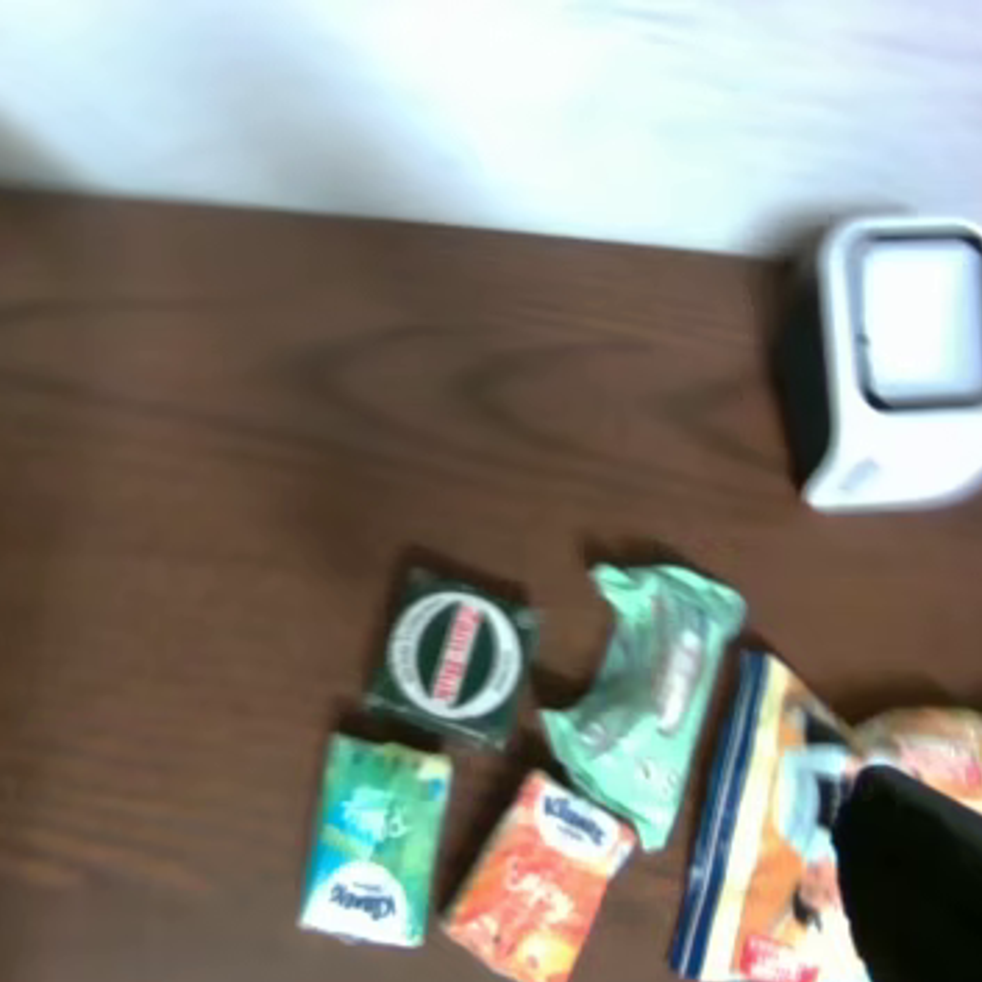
Left or right of the claw is the green packet at pixel (627, 733)?
=> Right
